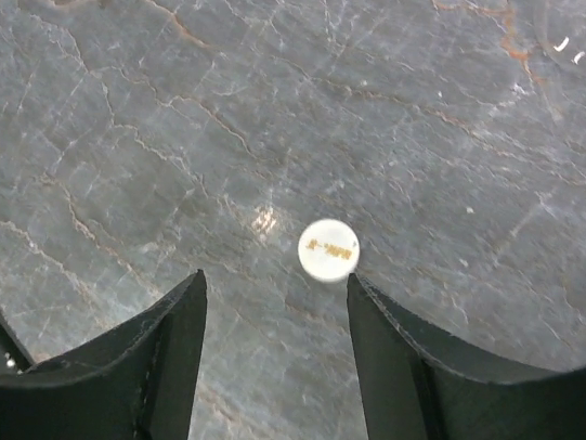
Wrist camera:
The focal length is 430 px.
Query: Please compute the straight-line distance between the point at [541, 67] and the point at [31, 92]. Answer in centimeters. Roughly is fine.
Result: 29
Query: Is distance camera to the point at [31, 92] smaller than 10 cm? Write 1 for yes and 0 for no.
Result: 0
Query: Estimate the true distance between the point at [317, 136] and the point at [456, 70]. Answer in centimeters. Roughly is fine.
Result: 8
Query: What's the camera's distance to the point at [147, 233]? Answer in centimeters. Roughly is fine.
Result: 22
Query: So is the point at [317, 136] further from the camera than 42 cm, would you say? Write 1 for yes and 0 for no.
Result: 0
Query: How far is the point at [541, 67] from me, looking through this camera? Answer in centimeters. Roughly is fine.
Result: 22
